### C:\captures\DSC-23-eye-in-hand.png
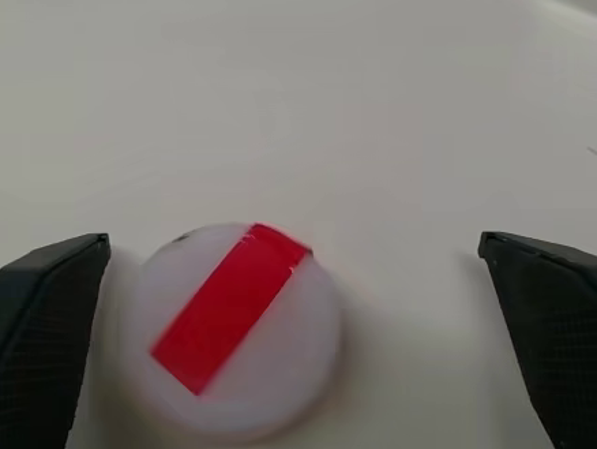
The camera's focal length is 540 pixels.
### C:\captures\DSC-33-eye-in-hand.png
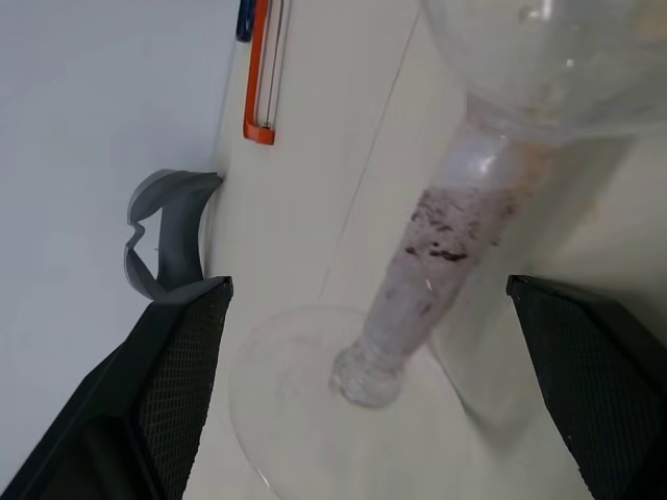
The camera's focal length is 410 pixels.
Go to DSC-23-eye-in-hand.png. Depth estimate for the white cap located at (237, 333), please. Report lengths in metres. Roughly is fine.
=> 0.08 m.
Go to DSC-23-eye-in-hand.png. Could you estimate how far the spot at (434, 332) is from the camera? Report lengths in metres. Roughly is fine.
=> The camera is 0.10 m from the spot at (434, 332).
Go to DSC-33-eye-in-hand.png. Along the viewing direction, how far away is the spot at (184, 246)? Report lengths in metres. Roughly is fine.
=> I'd say 0.50 m.
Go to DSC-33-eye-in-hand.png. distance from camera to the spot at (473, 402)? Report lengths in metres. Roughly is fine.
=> The spot at (473, 402) sits about 0.12 m away.
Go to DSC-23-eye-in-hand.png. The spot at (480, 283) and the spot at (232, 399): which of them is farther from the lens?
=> It would be the spot at (480, 283).
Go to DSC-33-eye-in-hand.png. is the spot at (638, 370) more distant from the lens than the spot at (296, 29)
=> no
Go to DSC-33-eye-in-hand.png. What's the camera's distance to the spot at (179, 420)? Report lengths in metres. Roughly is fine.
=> I'd estimate 0.07 m.
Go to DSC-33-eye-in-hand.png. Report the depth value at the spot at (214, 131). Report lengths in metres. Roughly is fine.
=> I'd estimate 0.56 m.
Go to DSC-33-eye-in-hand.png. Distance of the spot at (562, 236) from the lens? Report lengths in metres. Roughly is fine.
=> Maybe 0.09 m.
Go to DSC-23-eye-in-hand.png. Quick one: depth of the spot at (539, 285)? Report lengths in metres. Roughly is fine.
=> 0.09 m or so.
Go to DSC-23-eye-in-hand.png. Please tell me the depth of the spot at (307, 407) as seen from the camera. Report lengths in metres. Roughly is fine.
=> Approximately 0.09 m.
